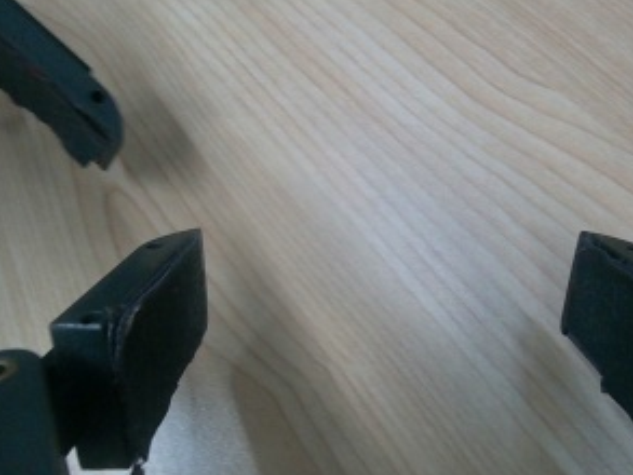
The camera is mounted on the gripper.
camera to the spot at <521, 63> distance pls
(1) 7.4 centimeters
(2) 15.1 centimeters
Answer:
2
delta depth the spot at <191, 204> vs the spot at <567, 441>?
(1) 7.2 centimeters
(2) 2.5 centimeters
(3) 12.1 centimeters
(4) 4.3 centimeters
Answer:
4
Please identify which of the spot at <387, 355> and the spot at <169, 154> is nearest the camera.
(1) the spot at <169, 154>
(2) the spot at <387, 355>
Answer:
2
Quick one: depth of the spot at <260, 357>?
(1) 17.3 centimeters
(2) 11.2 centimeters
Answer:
2
